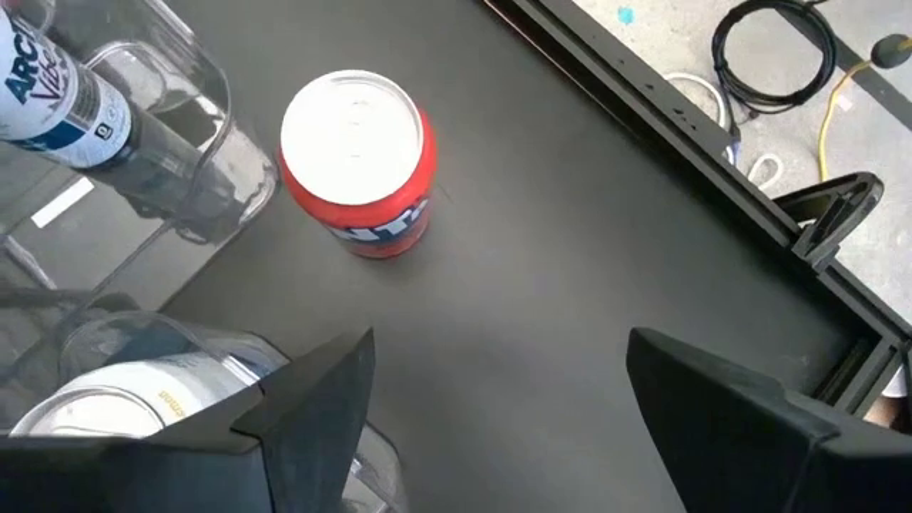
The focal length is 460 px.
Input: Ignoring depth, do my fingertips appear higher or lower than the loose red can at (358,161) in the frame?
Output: Lower.
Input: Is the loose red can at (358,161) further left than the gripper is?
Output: Yes.
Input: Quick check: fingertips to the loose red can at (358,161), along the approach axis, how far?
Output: 8.6 cm.
